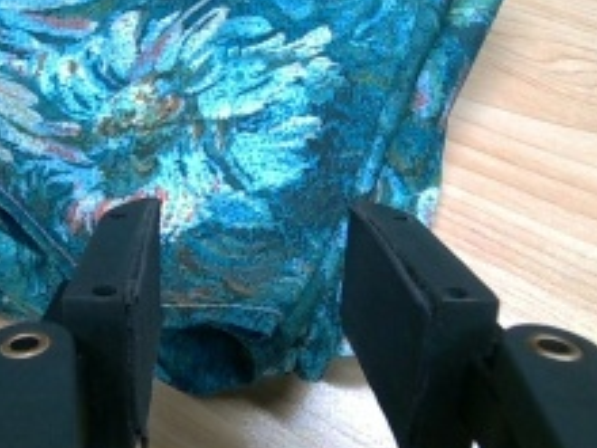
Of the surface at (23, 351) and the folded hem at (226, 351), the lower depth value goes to the surface at (23, 351).
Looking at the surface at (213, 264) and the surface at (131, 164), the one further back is the surface at (131, 164).
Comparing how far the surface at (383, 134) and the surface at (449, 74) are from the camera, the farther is the surface at (449, 74).
